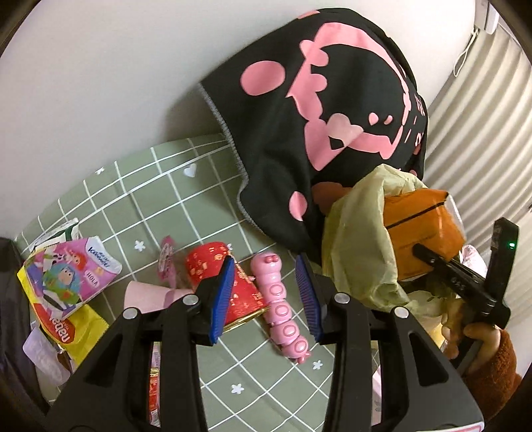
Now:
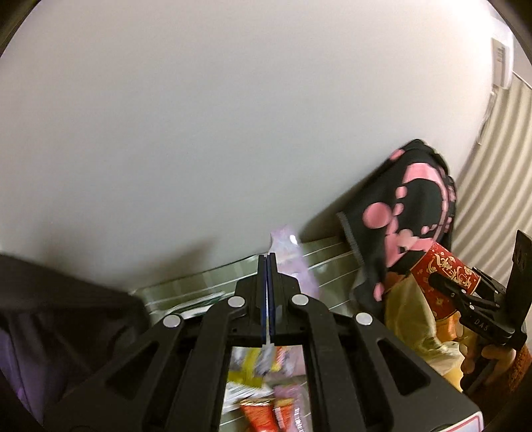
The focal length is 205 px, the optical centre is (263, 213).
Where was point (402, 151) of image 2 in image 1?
[318, 12]
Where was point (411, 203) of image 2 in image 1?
[341, 78]
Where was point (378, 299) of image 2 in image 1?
[299, 218]
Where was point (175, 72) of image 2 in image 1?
out of view
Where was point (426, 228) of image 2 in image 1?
[375, 116]
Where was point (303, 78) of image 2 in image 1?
out of view
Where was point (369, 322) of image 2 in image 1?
on the gripper
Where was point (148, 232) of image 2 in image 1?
out of view
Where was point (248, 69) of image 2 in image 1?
out of view
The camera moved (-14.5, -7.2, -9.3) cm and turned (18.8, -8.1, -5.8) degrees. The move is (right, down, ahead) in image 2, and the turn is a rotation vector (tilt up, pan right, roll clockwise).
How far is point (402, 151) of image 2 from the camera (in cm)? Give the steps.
Match in image 1: (318, 12)
Lens distortion: too large to triangulate
Estimated depth ~ 31.6 cm
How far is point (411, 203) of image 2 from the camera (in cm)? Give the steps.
Match in image 1: (341, 78)
Lens distortion: too large to triangulate
Estimated depth ~ 33.1 cm
